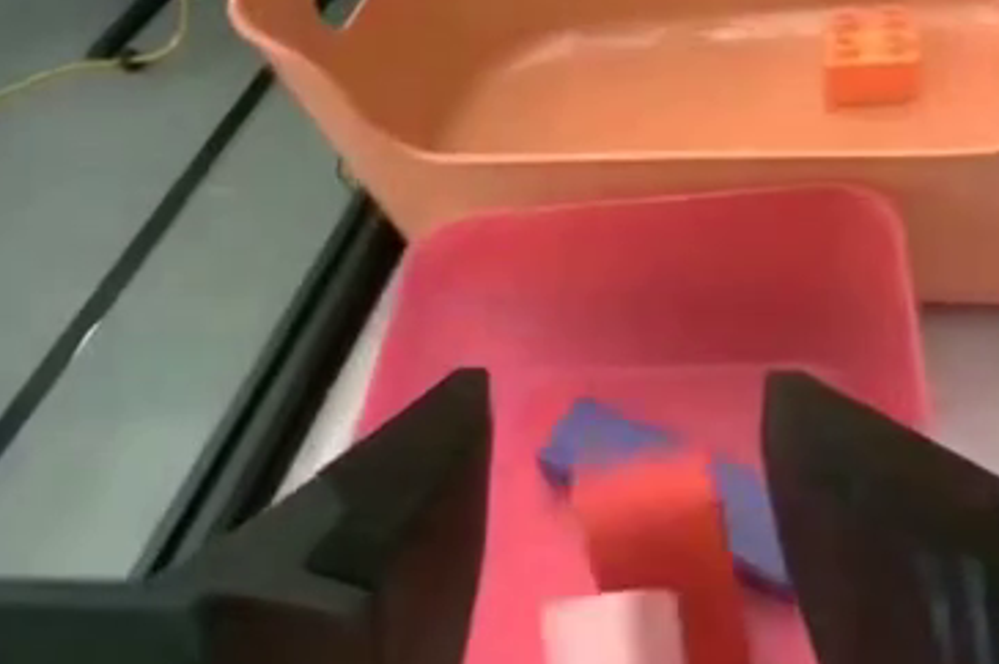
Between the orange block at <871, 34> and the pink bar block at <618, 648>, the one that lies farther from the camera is the orange block.
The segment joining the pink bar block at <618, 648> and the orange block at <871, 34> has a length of 25 centimeters.
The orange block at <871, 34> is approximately 3 centimeters in width.
